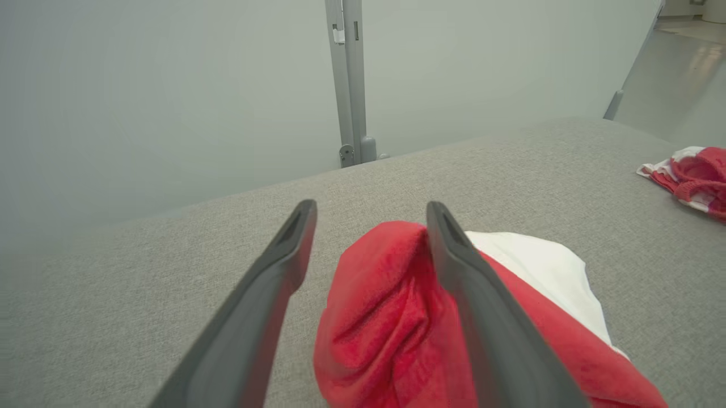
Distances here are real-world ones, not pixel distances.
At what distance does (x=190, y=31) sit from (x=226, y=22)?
6.2 centimetres

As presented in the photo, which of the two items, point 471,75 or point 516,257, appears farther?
point 471,75

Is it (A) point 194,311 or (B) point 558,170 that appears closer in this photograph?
(A) point 194,311

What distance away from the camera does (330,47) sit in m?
0.560

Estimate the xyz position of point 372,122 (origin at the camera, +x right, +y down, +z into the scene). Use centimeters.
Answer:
(2.8, -18.4, 70.5)

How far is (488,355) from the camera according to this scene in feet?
0.203

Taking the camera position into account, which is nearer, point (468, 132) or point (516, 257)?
point (516, 257)

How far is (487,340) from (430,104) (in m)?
0.734

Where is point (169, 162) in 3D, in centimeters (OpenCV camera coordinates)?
(-40.3, -6.7, 57.4)

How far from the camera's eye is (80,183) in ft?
1.748

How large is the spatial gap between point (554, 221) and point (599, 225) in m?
0.045

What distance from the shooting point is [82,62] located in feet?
1.411

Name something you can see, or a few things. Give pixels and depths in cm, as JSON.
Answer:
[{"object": "garment", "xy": [385, 318], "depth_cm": 10.9}]

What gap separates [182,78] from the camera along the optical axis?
19.57 inches

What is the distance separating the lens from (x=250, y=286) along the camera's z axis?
0.223 feet

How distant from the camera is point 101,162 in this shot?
1.726 ft

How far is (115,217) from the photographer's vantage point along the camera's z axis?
0.593 meters

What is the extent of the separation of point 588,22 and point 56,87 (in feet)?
3.976
